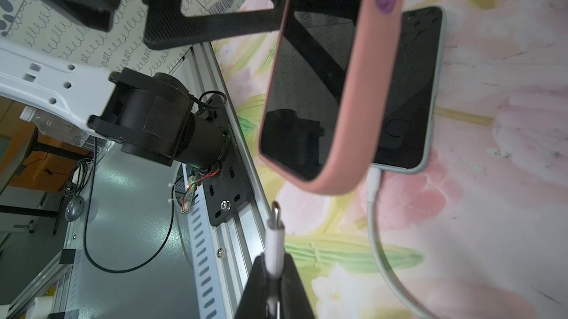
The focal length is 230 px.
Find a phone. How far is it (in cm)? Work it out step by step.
Location: (404, 141)
Endpoints: (398, 172), (431, 6)
Size in pixels = √((431 - 398)² + (172 - 6)²) = 169 px
Real size ≈ 15.1 cm
Depth = focal length × real size / size in pixels = 230 × 15.1 / 169 = 20.6 cm
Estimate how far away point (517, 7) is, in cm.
18.8
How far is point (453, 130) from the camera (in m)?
0.185
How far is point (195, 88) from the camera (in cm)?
46.8
